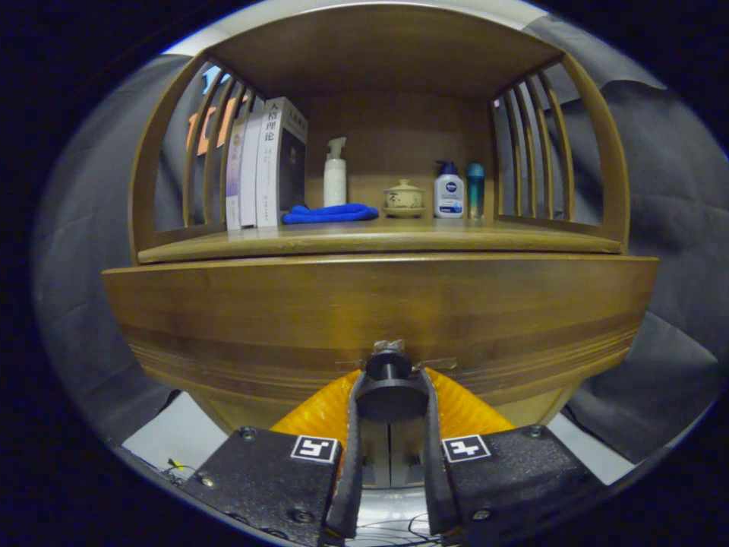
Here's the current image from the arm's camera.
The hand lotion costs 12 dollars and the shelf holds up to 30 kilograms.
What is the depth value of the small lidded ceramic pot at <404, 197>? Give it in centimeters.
40.7
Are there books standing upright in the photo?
Yes, there are books standing upright.
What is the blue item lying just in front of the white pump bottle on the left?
A folded blue cloth
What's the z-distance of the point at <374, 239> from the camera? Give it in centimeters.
13.3
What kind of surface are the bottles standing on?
They are standing on a wooden shelf.
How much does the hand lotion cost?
The hand lotion costs 12 dollars.
